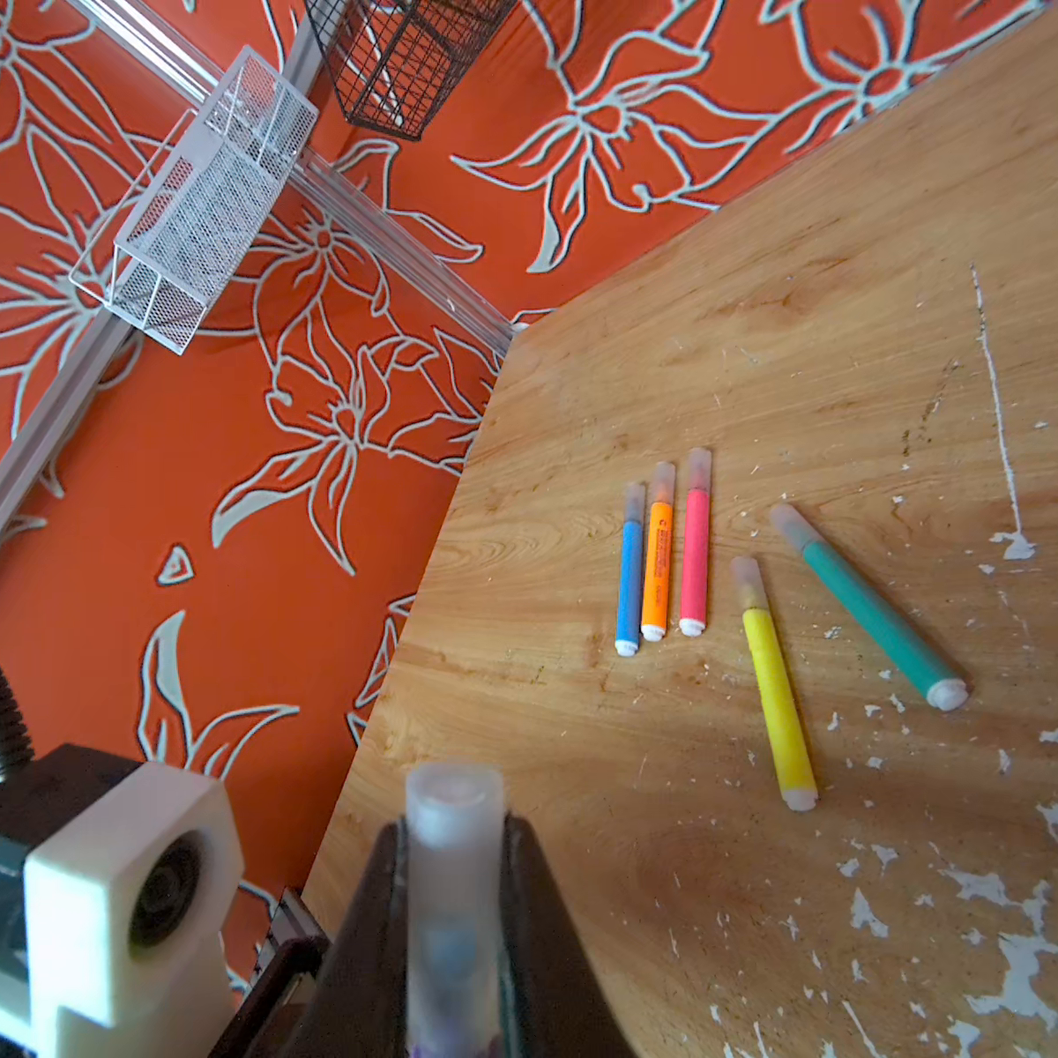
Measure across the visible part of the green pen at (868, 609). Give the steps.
Physical size ≈ 13.3 cm
Edges: (773, 509), (960, 706)
Size in the image = √((960 − 773)² + (706 − 509)²) = 272 px
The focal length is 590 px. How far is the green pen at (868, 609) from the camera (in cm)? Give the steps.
Distance from the camera = focal length × physical size / size in the image = 590 × 13.3 / 272 = 28.8 cm
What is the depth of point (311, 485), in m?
0.729
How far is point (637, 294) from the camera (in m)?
0.629
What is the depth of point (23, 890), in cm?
10.7
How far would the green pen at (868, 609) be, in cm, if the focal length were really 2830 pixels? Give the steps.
Distance from the camera = focal length × physical size / size in the image = 2830 × 13.3 / 272 = 138.4 cm
